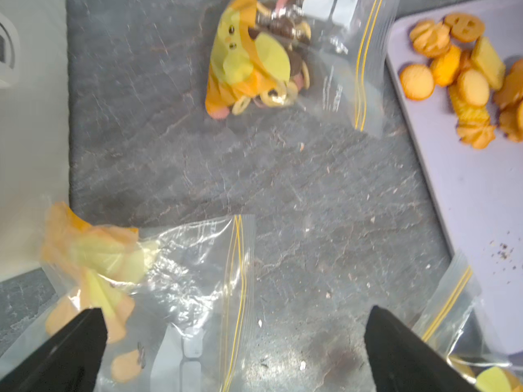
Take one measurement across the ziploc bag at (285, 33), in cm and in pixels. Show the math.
Physical size ≈ 17.3 cm
Opposite edges: (217, 26), (384, 45)
Size in pixels = √((384 - 217)² + (45 - 26)²) = 168 px
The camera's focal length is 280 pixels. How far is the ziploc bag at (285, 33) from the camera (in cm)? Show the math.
Depth = focal length · physical size / size in pixels = 280 · 17.3 / 168 = 28.8 cm
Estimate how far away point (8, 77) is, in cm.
19.4
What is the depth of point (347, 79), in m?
0.27
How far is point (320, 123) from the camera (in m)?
0.33
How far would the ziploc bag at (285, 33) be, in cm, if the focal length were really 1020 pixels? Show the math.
Depth = focal length · physical size / size in pixels = 1020 · 17.3 / 168 = 105.0 cm
